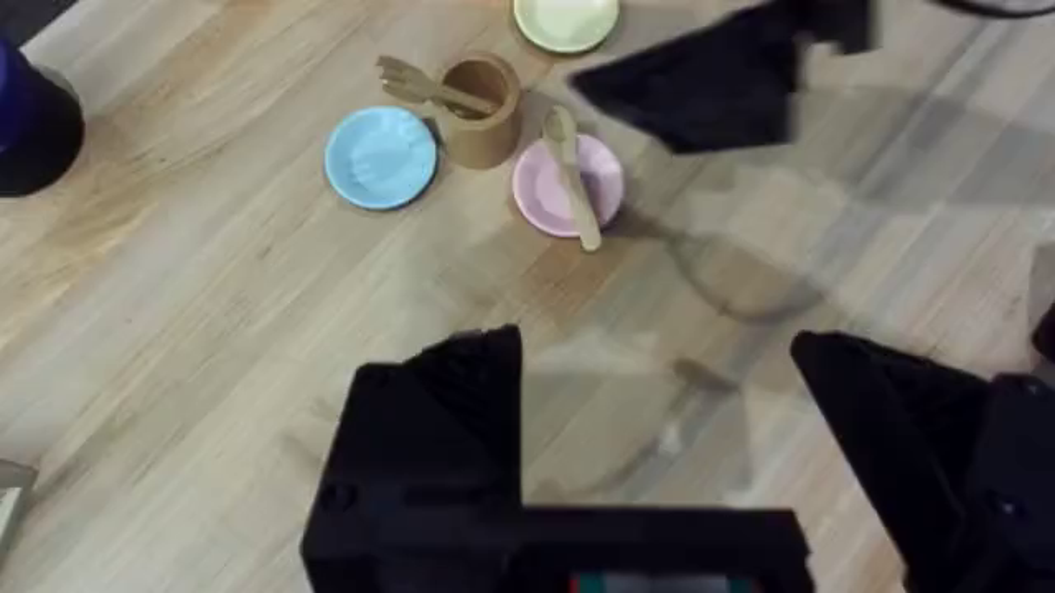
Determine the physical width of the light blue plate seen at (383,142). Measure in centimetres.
7.9 centimetres
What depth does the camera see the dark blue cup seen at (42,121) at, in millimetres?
407 millimetres
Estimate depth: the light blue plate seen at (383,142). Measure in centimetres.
44.0 centimetres
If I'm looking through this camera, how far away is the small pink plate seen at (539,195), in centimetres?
43.1 centimetres
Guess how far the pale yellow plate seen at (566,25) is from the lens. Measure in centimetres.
46.1 centimetres
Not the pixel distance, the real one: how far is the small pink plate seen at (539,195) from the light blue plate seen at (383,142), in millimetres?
122 millimetres
